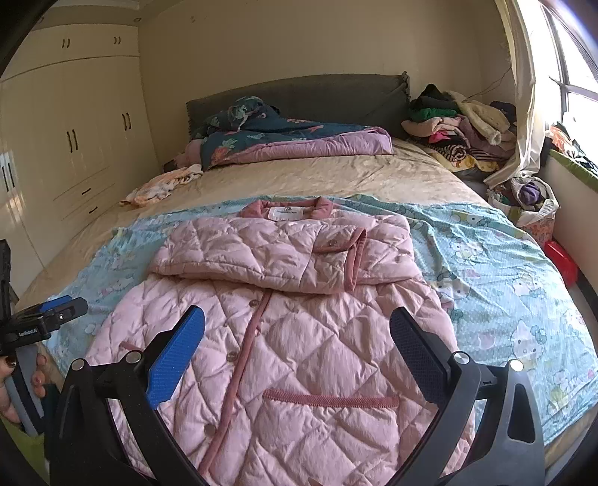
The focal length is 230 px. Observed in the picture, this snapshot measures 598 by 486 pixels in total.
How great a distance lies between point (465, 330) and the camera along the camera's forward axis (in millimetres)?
245

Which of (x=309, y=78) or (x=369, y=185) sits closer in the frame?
(x=369, y=185)

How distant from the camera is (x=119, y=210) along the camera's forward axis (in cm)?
99.7

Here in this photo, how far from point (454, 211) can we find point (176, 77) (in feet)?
9.371

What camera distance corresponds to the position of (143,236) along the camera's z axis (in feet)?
2.072

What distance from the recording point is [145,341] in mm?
262

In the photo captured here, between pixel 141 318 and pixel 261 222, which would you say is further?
pixel 261 222

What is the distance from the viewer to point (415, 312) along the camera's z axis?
0.869ft

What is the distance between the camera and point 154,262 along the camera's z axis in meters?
0.413

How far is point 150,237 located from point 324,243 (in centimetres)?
57.3

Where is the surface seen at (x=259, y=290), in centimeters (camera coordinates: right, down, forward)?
(-5.9, 6.9, 35.3)

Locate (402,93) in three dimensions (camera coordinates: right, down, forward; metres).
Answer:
(0.914, -1.335, 1.522)

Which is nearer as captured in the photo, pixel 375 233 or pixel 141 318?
pixel 141 318

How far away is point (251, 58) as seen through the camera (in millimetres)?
1669

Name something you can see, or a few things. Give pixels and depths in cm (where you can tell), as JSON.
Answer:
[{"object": "dark floral quilt", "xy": [284, 142], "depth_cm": 124.8}, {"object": "button placket", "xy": [243, 359], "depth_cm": 24.3}, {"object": "light-blue cartoon-print sheet", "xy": [505, 284]}, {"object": "beige bed", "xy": [318, 176], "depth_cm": 92.0}]

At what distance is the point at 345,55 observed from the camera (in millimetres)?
1561

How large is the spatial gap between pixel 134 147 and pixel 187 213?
2234mm

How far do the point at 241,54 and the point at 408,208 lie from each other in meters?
2.294
